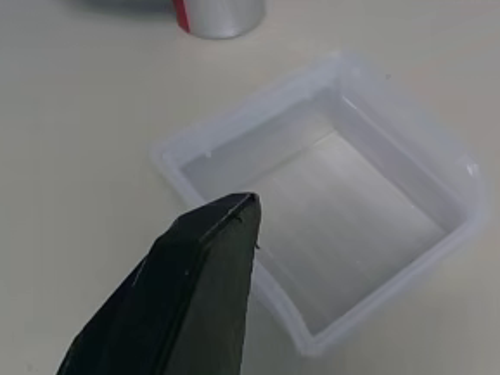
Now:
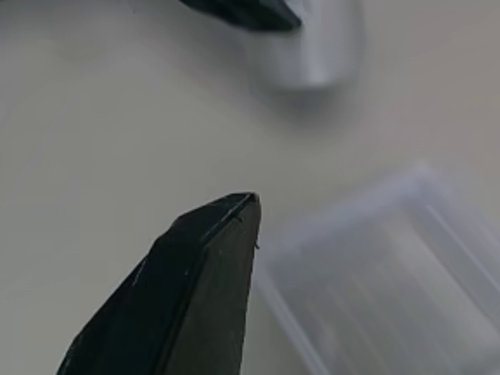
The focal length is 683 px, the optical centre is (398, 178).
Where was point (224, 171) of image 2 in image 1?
[119, 83]
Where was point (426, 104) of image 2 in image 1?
out of view
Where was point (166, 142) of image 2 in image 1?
[51, 58]
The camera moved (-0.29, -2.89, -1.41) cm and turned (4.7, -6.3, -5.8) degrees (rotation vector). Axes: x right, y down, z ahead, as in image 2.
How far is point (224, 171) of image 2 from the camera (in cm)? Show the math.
Same point in image 1: (119, 83)
Lens distortion: small
With the camera's turn undone = (119, 83) rotated by (-4.7, 6.3, 5.8) degrees = (213, 119)
Shift in y = 119 − 171 = -52 px
Pixels from centre = 119 − 178 = -59 px
Depth = (focal length × move down − pixels from centre × move ahead) ÷ shift = (683 × (-2.89) − (-59) × (-1.41)) ÷ (-52) = (-1973.87 − 83.19) ÷ (-52) = -2057.06 ÷ (-52) = 39.6 cm
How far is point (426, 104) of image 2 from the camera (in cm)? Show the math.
Same point in image 1: out of view, so can't triangulate
Depth by eye ≈ 43.5 cm
